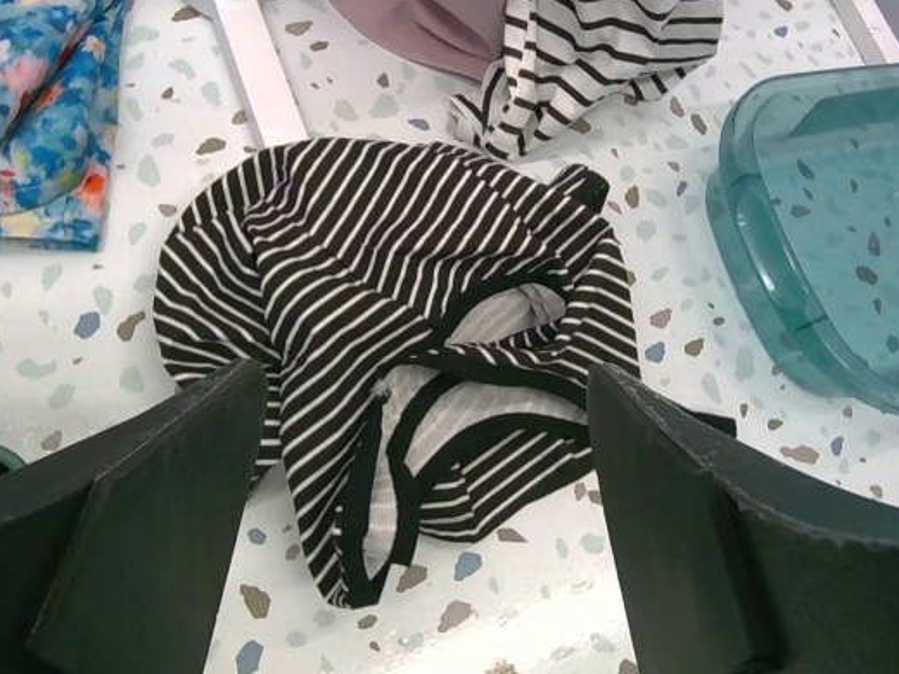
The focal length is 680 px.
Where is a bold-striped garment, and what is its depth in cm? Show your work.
Pixel: (426, 298)
Opposite edges: (304, 142), (525, 501)
Apparent span = sqrt((525 - 304)^2 + (501 - 142)^2) = 422 px
Real span ≈ 24.3 cm
Distance = focal length * real span / apparent span = 680 * 24.3 / 422 = 39.2 cm
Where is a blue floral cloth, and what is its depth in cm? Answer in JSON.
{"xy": [7, 33], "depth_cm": 36.9}
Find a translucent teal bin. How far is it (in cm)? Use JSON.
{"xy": [856, 189], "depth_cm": 58.1}
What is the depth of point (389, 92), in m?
0.488
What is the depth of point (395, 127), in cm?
47.8
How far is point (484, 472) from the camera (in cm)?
38.5
